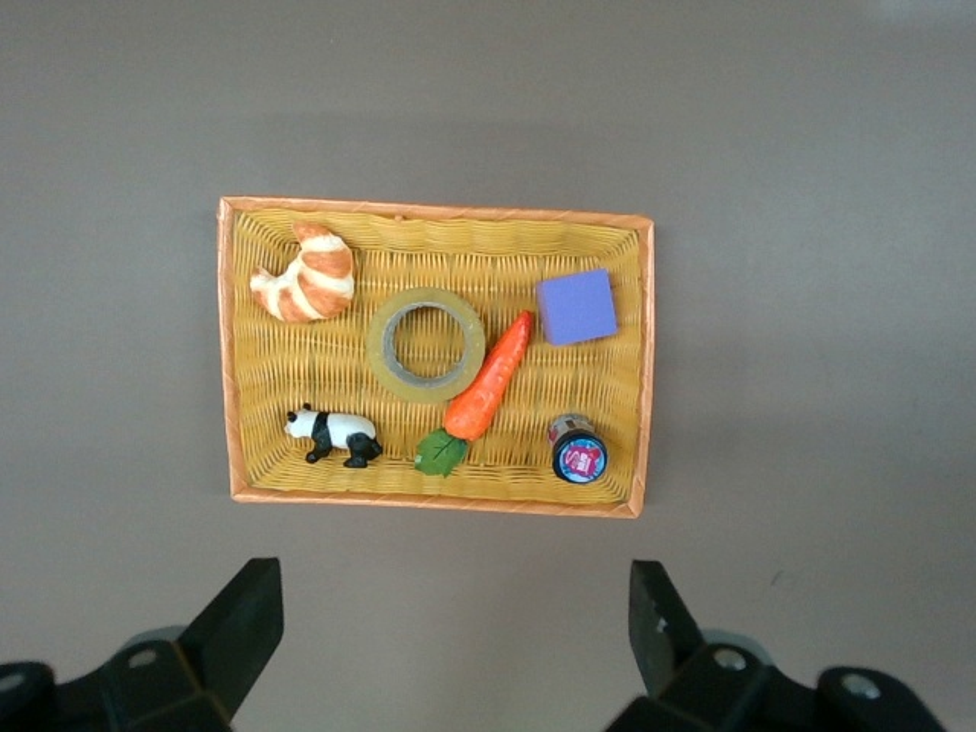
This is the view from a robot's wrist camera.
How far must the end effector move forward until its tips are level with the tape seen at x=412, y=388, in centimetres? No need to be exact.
Still 40 centimetres.

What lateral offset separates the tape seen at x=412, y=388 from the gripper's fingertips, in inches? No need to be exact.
Should be 3 inches left.

